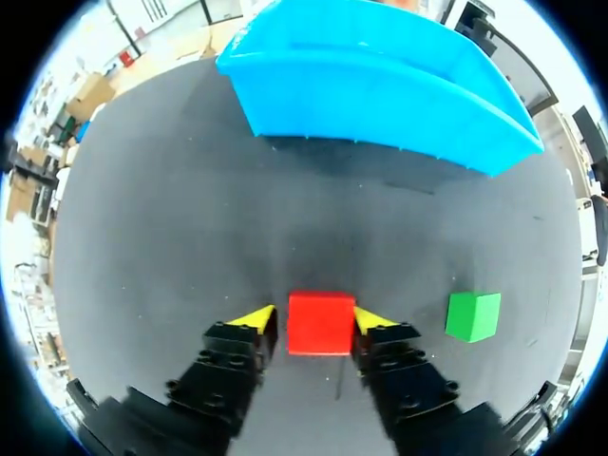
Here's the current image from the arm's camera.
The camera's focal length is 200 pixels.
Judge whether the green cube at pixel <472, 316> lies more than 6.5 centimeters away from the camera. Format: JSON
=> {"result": true}
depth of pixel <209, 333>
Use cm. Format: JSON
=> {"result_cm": 7.1}
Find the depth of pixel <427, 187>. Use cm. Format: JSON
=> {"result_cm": 12.5}
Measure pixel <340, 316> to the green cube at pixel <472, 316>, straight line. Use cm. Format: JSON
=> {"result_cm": 8.6}
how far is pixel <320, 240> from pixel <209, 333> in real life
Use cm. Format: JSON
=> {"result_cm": 7.8}
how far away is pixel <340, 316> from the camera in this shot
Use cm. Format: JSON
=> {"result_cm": 8.3}
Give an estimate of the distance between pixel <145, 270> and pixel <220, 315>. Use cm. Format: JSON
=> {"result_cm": 7.1}
